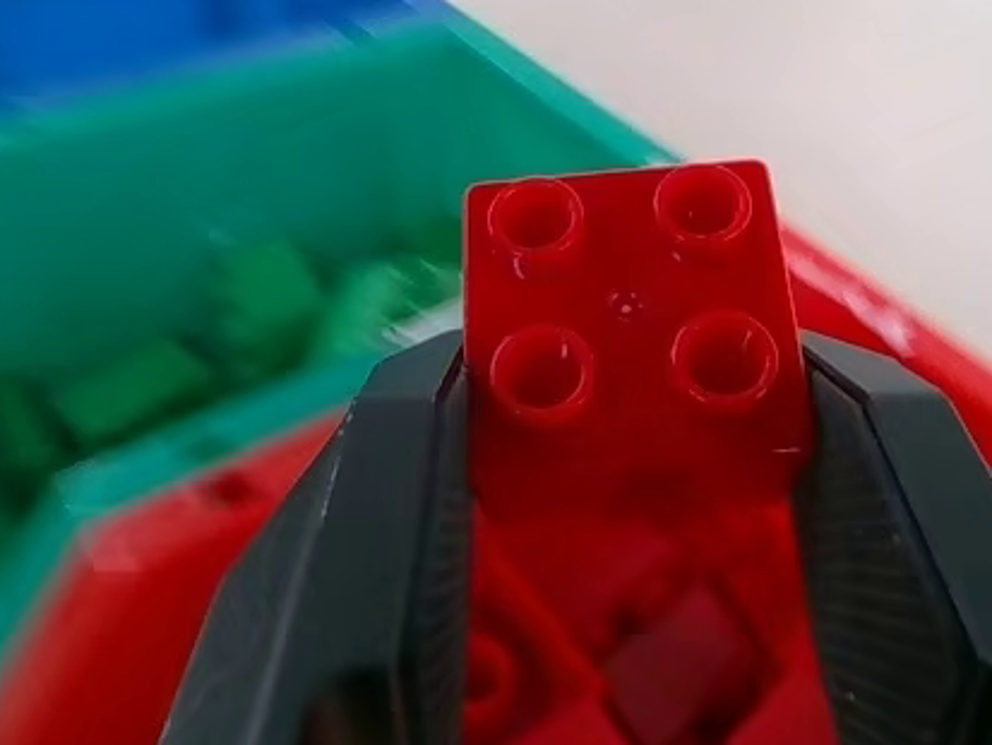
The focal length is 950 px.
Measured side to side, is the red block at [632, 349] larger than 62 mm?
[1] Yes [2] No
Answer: 2
